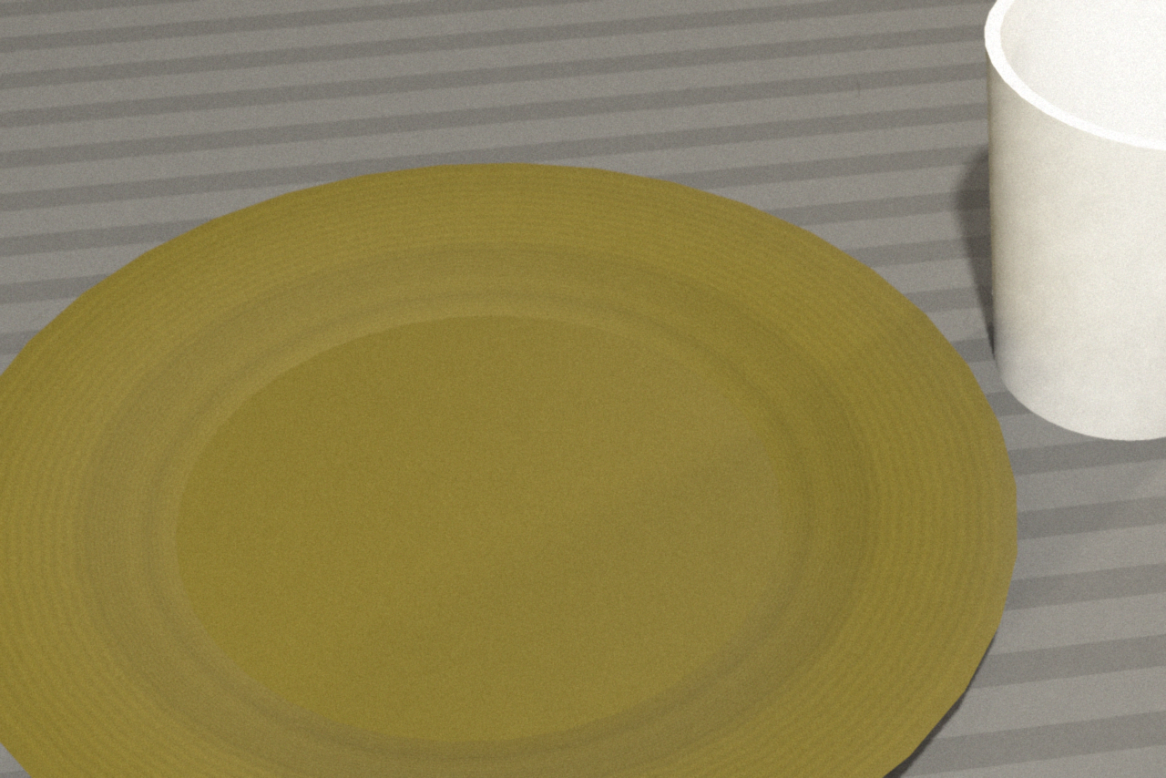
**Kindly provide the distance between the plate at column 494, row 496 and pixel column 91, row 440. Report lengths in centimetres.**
approximately 8.7 centimetres

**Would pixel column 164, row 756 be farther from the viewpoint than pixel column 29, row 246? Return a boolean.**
false

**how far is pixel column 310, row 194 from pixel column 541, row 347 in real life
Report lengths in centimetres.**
approximately 7.4 centimetres

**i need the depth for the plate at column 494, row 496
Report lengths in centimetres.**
approximately 45.3 centimetres

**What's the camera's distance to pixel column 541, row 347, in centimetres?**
approximately 49.0 centimetres

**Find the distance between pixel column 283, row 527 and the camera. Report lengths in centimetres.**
approximately 44.7 centimetres

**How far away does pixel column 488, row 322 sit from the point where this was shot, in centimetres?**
approximately 49.7 centimetres

